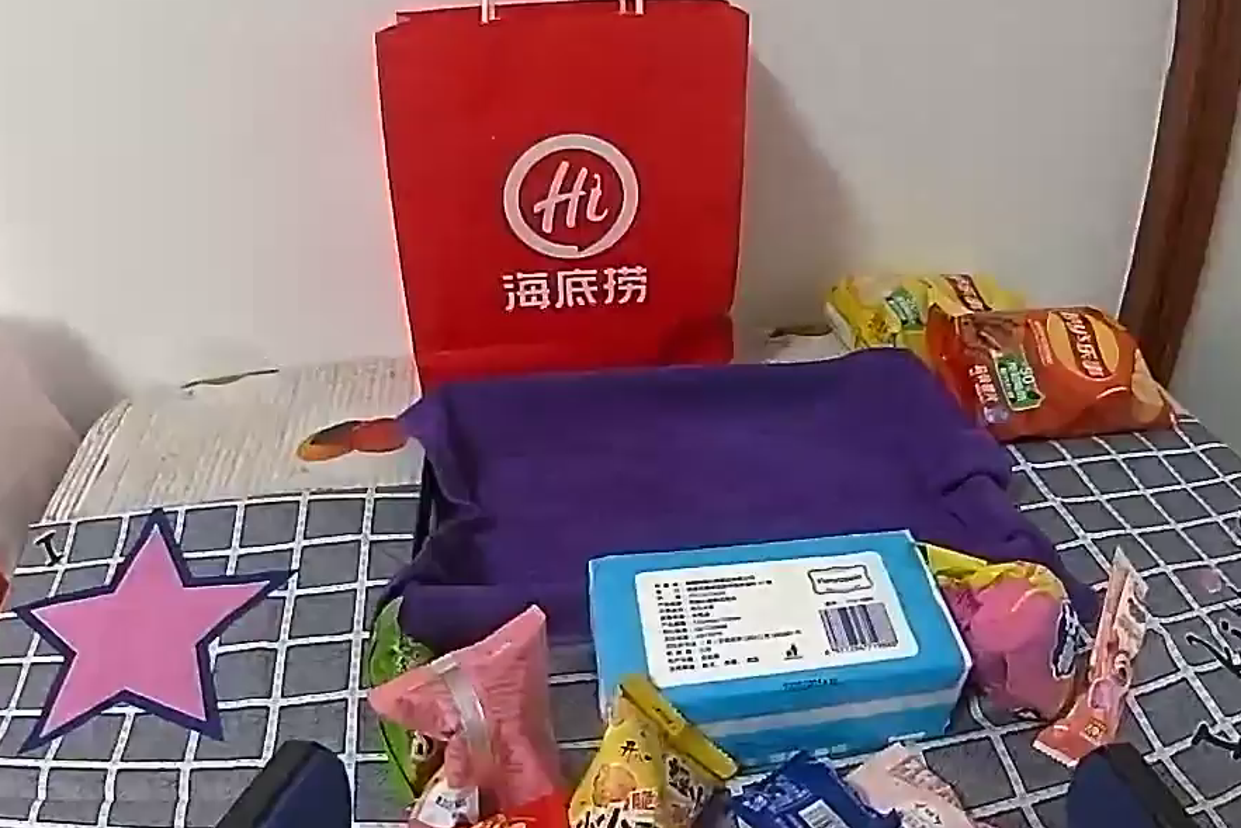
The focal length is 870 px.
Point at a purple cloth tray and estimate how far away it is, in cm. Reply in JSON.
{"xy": [699, 470], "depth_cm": 54.6}
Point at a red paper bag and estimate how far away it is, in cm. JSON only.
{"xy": [565, 189], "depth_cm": 51.1}
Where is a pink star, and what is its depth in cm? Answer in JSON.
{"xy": [144, 631], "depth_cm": 40.8}
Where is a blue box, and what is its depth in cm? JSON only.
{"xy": [776, 645], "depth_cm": 35.8}
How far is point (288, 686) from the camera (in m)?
0.392
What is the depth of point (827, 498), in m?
0.528
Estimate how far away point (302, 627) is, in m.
0.423
